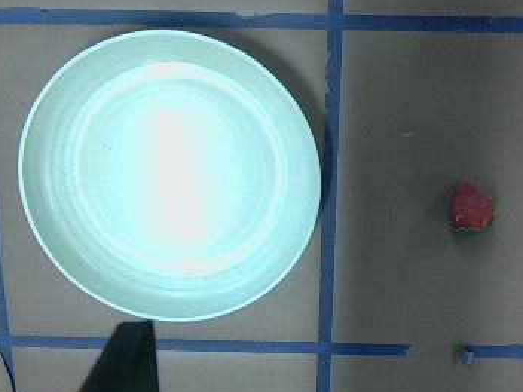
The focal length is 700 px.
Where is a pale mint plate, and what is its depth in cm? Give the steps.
Position in the image: (171, 172)
Edge pixels: (62, 68), (276, 282)
Apparent size = √((276 - 62)² + (282 - 68)²) = 303 px
Actual size ≈ 19.6 cm
Distance = focal length × actual size / apparent size = 700 × 19.6 / 303 = 45.3 cm
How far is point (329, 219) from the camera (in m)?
0.484
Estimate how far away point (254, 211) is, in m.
0.474
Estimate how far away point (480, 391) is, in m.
0.521
